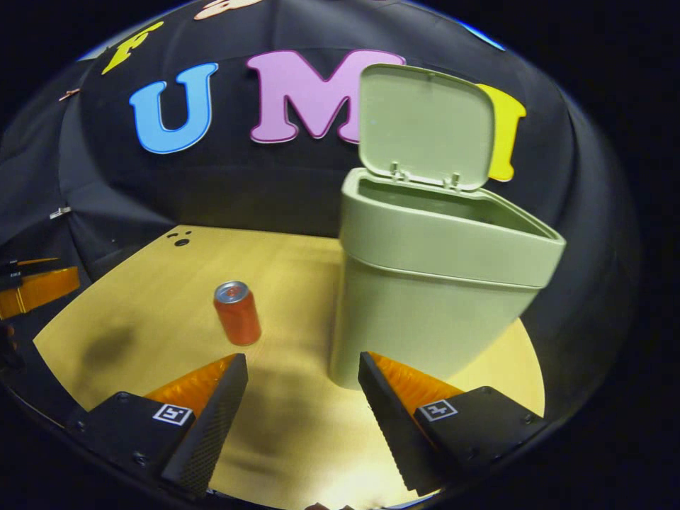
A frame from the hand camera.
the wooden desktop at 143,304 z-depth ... 35.7cm
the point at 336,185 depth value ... 54.0cm
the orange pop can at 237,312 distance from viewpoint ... 29.2cm
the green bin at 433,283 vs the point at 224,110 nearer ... The green bin at 433,283
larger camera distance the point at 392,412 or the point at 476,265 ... The point at 476,265
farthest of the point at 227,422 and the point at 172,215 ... The point at 172,215
